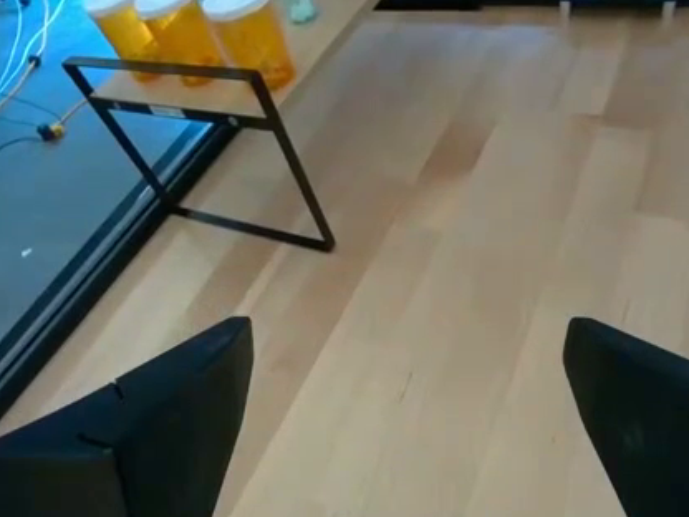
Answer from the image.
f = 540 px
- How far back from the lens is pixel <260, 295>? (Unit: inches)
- Approximately 18.5 in.
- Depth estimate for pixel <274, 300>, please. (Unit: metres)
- Approximately 0.464 m.
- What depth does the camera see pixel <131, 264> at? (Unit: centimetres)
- Approximately 53.9 cm.
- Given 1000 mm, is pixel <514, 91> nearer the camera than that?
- Yes.
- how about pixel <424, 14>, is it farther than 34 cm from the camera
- Yes.
